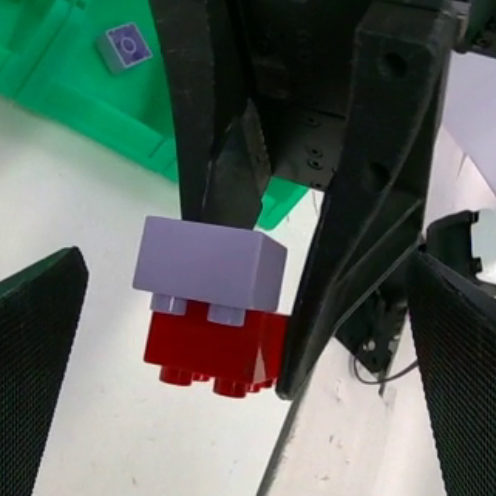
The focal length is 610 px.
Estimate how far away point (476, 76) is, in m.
0.770
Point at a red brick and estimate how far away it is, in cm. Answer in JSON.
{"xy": [218, 349], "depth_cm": 16.1}
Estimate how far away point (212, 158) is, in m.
0.186
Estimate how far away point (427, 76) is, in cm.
14.5
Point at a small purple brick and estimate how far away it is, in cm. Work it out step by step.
Position in the image: (127, 47)
Edge pixels: (101, 57), (143, 37)
Size in the image = √((143 - 101)² + (57 - 37)²) = 47 px
True size ≈ 3.9 cm
Distance from the camera = focal length · true size / size in the image = 610 · 3.9 / 47 = 50.6 cm
